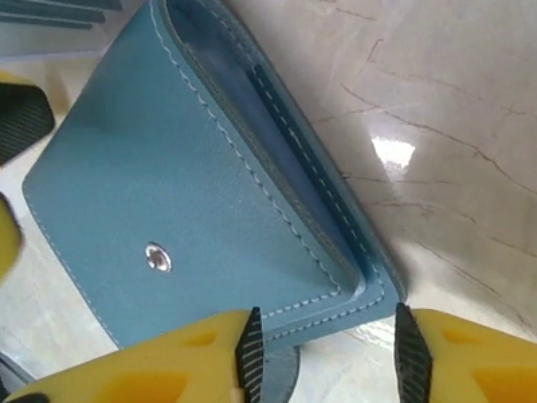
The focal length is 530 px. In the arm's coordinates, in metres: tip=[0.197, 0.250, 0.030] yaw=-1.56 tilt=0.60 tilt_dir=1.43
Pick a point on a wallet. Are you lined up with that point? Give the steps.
Wallet: pixel (187, 196)
Going straight down, the gripper lands at: (367, 295)
Error right in the image ≈ -0.042 m
Error up in the image ≈ 0.013 m
Image right, in the arm's axes = (cos(yaw), sin(yaw)) = (cos(-1.56), sin(-1.56)) = (0.011, -1.000)
Image up, in the arm's axes = (-sin(yaw), cos(yaw)) = (1.000, 0.011)
Move = error right × image right + error up × image up = -0.042 × (0.011, -1.000) + 0.013 × (1.000, 0.011) = (0.013, 0.042) m
Target = tip + move = (0.197, 0.250) + (0.013, 0.042) = (0.210, 0.292) m
Length of the move = √(0.013² + 0.042²) = 0.044 m
Lined up (within 0.02 m)? 0.044 ≥ 0.02, so no
